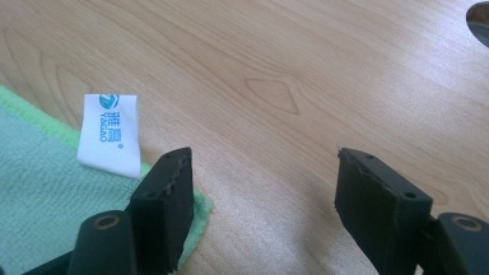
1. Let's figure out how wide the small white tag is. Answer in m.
0.022
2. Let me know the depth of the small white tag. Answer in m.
0.109
